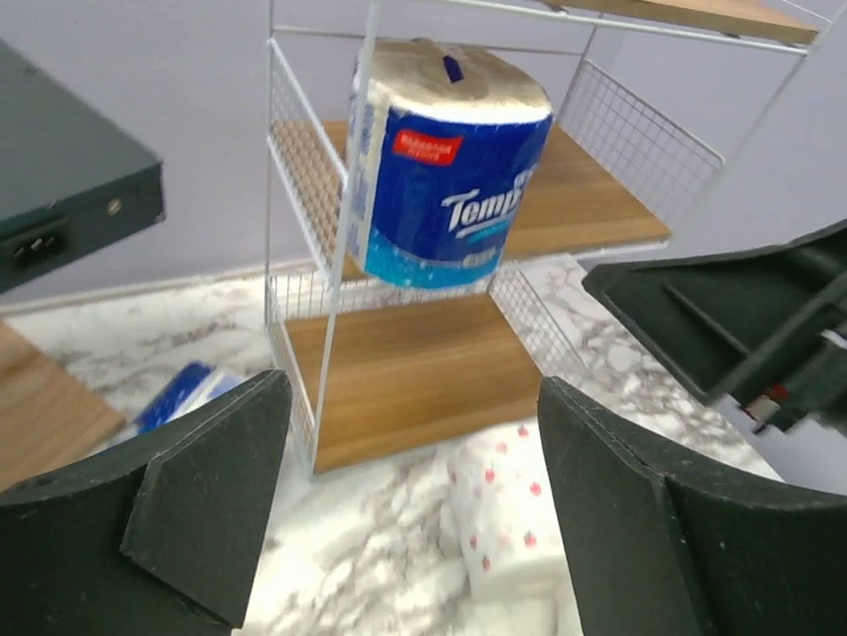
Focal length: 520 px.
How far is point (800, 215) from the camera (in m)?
0.553
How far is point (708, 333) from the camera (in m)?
0.206
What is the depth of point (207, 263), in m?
0.625
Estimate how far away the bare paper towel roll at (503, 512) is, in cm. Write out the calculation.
Actual span ~ 13.5 cm
Edges: (486, 430), (521, 595)
Span in pixels = sqrt((521 - 486)**2 + (595 - 430)**2) = 169 px
Distance from the camera = focal length * actual span / span in pixels = 520 * 13.5 / 169 = 41.5 cm
